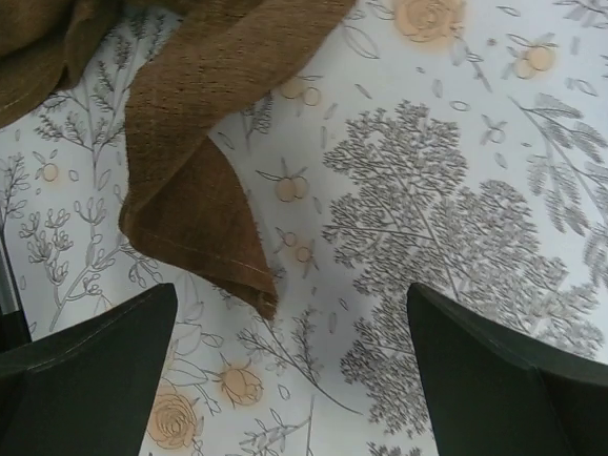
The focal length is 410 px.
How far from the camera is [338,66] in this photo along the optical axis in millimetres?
188

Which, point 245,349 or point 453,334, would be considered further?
point 245,349

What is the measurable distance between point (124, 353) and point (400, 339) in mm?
117

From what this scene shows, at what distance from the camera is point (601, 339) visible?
0.168m

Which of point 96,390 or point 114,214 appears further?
point 114,214

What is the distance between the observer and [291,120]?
190 millimetres

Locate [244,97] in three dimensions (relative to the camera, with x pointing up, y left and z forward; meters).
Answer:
(0.051, 0.023, 0.162)

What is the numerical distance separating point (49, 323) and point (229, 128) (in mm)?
134

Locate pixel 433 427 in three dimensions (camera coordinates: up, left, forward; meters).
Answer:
(-0.059, -0.038, 0.120)

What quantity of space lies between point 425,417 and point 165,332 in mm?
116

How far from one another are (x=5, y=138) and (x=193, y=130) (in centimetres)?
12.9

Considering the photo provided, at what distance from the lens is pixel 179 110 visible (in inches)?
5.92

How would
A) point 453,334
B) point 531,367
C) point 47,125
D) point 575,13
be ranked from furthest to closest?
point 47,125
point 575,13
point 453,334
point 531,367

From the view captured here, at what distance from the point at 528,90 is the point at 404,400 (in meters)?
0.142

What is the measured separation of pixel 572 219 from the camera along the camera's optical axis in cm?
17.1

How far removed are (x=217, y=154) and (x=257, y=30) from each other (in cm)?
5.6

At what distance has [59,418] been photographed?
2.93 inches

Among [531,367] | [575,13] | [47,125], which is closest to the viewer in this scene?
[531,367]

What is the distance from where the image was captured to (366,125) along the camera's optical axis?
185mm

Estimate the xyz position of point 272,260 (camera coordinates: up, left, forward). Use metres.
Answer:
(-0.015, 0.014, 0.188)

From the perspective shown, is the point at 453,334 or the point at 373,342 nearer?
the point at 453,334

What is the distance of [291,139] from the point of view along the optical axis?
190mm

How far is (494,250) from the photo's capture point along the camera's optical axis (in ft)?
0.574
